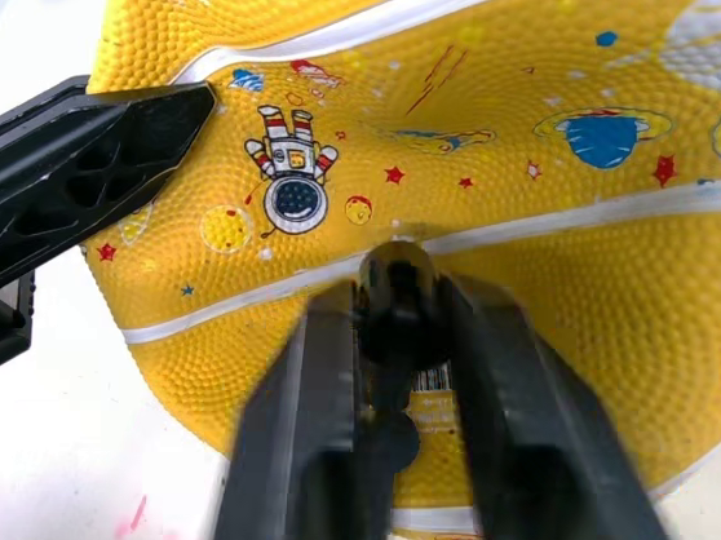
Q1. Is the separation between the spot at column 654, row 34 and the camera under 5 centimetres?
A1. nope

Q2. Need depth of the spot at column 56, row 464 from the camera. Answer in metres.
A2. approx. 0.264 metres

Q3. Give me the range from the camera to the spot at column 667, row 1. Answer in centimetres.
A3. approx. 6.7 centimetres

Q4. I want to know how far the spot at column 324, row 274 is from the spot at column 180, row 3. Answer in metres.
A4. approx. 0.071 metres

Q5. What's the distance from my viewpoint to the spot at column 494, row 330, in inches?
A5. approx. 3.2 inches

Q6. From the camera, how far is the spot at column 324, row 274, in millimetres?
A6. approx. 136 millimetres

